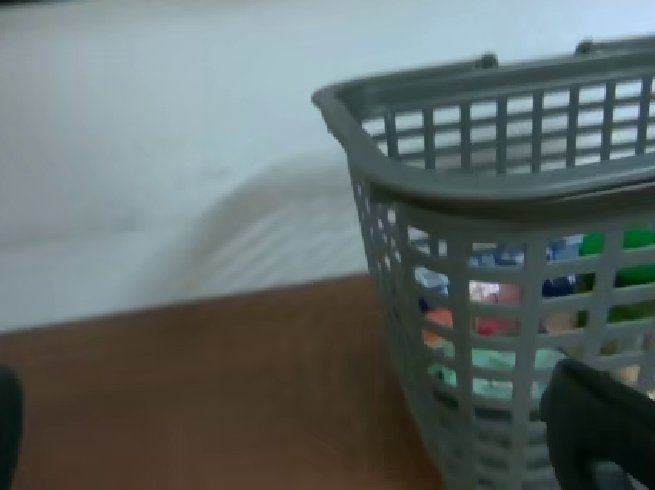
Need the left-right offset of the basket at pixel (572, 181) wrt the fingertips. Answer in mm. Leave out the unit. Positive means right.
=> 110
What distance is the basket at pixel (572, 181) from the camera at (mm)? Leave out the unit.
=> 202
